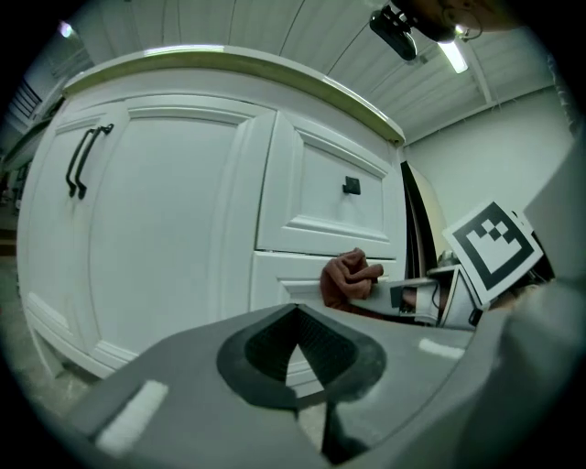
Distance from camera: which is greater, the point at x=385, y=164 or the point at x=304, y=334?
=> The point at x=385, y=164.
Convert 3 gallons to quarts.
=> 12 quarts
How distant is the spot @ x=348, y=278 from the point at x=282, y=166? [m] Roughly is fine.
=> 0.17 metres.
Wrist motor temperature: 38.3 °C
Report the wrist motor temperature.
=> 38.3 °C
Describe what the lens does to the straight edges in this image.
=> It bends them into curves
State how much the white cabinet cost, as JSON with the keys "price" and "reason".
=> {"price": null, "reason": "The photo doesn't show what the cabinet cost."}
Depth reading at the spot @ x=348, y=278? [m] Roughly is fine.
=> 0.14 metres.
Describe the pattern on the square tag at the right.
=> Black and white blocky squares
